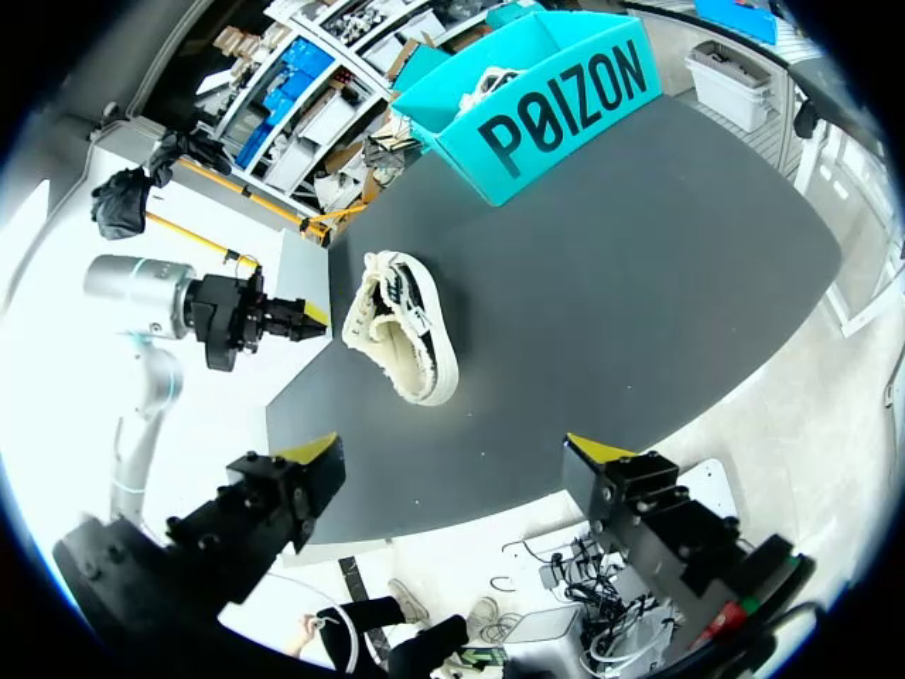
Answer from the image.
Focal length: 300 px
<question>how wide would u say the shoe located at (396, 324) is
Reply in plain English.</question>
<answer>Just about 133 millimetres.</answer>
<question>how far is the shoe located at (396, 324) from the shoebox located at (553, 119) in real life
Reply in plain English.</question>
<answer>roughly 355 millimetres</answer>
